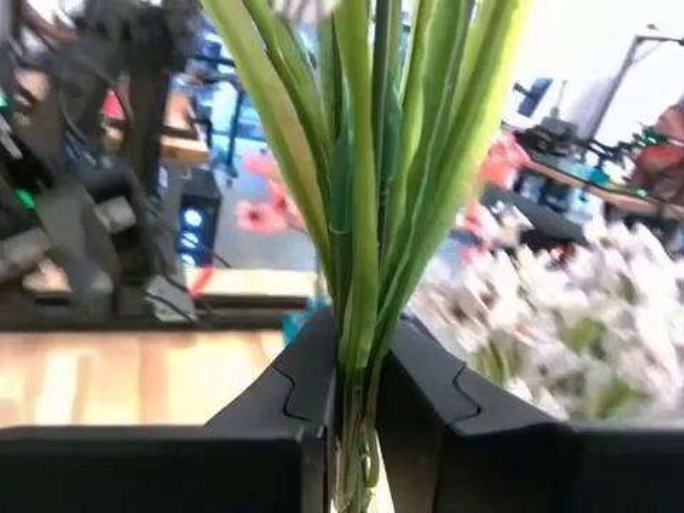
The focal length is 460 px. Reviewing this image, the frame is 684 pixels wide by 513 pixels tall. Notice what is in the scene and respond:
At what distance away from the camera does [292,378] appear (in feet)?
0.229

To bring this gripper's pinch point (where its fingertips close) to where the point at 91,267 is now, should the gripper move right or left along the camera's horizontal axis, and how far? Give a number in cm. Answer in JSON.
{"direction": "left", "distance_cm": 14.7}

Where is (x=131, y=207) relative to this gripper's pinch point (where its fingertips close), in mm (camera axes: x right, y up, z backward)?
(-146, 50, -194)

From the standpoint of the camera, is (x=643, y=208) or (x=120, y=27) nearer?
(x=120, y=27)

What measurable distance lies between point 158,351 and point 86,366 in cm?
8.7

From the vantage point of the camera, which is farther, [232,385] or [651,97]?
[651,97]

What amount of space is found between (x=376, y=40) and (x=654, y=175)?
4029mm

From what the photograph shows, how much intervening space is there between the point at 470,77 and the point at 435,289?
18.5cm

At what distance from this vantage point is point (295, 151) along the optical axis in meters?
0.085

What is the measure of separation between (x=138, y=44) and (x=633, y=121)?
173.84 inches

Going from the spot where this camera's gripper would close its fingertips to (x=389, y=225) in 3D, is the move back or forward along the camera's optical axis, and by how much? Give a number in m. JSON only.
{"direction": "back", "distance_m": 0.022}

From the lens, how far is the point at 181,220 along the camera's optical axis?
83.49 inches

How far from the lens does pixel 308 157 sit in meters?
0.086

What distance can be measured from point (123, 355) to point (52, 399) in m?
0.100

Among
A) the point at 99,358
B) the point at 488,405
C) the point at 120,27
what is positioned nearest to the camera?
the point at 488,405

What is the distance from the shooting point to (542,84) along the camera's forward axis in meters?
4.055

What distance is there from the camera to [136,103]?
0.490 meters

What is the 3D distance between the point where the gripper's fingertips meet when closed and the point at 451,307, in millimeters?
151

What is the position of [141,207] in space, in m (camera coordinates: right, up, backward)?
(-0.138, 0.034, -0.309)

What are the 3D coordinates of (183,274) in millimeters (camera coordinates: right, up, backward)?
(-226, -25, -646)

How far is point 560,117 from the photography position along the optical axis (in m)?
4.069

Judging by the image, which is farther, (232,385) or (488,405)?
(232,385)

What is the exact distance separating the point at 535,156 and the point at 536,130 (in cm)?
31.5

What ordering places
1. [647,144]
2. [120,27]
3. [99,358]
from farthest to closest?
[647,144] > [99,358] > [120,27]

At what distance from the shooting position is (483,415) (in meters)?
0.061

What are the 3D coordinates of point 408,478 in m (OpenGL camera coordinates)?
(0.011, -0.037, -0.078)

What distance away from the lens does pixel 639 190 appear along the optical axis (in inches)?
128.73
